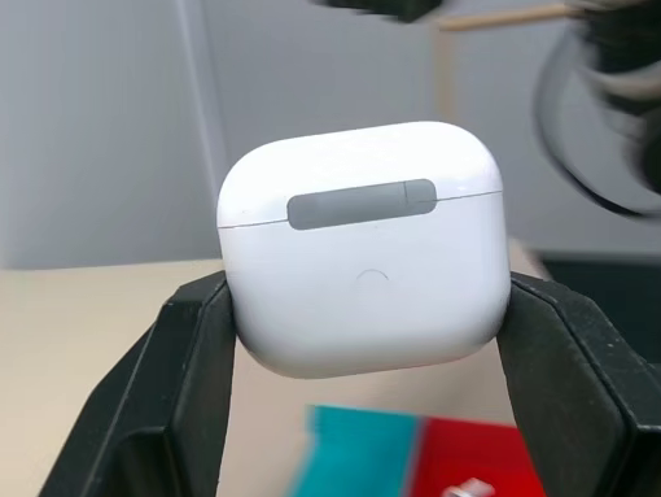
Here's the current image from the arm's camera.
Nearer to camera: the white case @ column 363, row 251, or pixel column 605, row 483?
pixel column 605, row 483
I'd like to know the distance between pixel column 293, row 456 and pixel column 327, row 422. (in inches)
1.5
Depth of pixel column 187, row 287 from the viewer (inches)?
3.7
